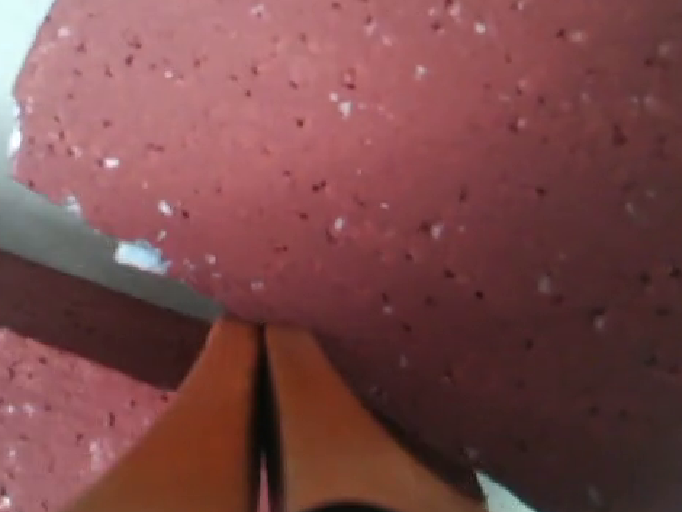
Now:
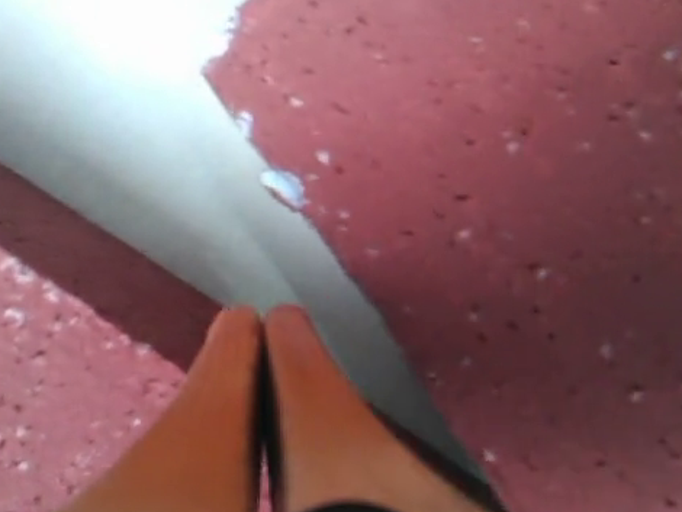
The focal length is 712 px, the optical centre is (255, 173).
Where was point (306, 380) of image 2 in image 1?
on the gripper
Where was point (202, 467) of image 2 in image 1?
on the gripper
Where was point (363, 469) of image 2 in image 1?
on the gripper
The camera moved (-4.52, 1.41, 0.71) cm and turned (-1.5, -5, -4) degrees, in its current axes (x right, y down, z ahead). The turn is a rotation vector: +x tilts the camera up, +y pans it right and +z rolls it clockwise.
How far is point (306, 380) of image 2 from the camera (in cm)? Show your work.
Same point in image 1: it moves with the camera, so can't triangulate
Depth by eye ≈ 9.0 cm
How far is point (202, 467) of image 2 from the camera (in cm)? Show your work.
Same point in image 1: it moves with the camera, so can't triangulate
Depth by eye ≈ 7.2 cm
